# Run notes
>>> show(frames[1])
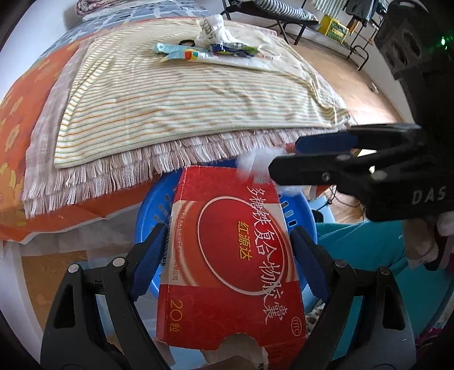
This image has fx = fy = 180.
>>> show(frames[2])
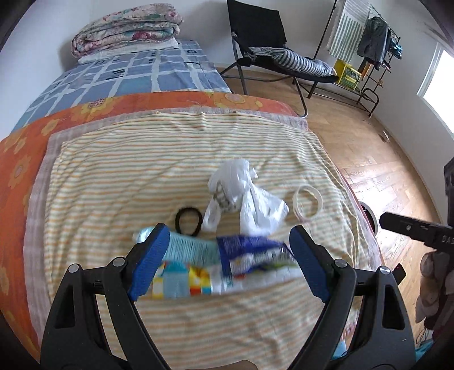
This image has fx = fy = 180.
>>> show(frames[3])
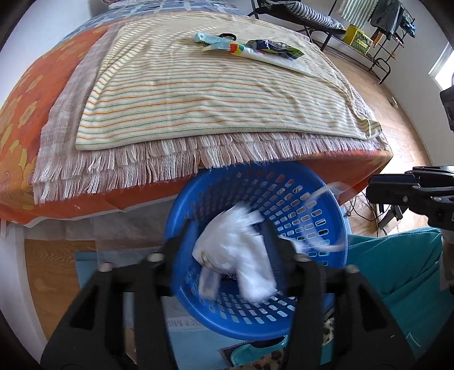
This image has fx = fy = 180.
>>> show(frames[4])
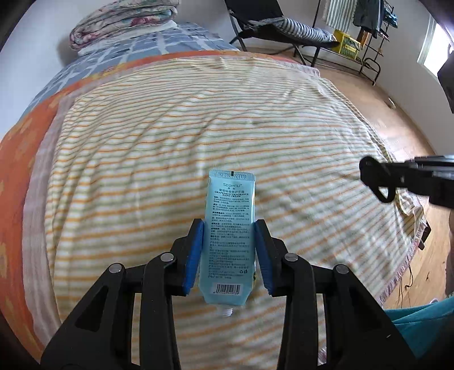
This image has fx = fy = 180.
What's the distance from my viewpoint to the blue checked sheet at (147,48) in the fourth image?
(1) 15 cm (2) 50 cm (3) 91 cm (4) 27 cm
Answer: (2)
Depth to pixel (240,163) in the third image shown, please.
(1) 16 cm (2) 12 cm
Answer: (1)
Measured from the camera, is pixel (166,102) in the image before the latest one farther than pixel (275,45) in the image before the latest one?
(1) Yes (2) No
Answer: (2)
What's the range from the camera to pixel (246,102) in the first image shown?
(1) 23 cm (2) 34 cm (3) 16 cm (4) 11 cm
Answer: (1)
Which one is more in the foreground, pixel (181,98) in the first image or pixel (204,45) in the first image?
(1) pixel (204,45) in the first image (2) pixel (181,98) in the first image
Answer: (2)
